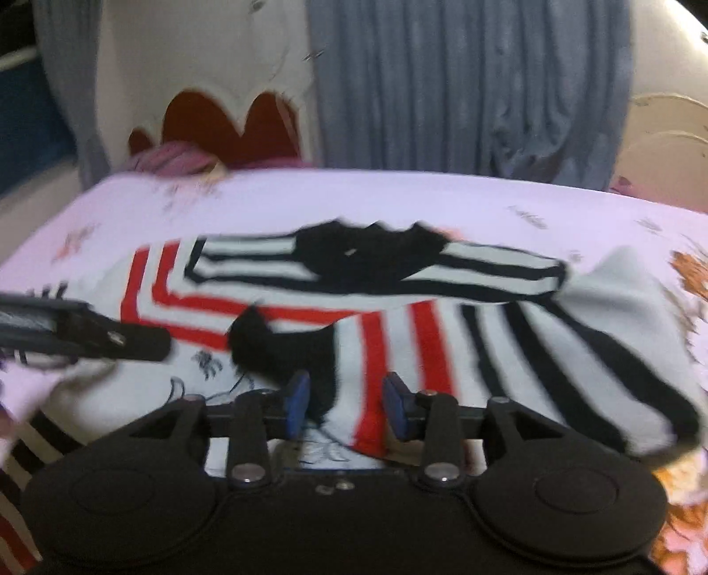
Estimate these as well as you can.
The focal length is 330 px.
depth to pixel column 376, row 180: 48.9 centimetres
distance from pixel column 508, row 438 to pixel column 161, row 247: 40.5 centimetres
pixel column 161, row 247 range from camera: 35.4 centimetres
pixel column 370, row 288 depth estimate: 27.5 centimetres
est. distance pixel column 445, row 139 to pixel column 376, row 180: 108.1 centimetres
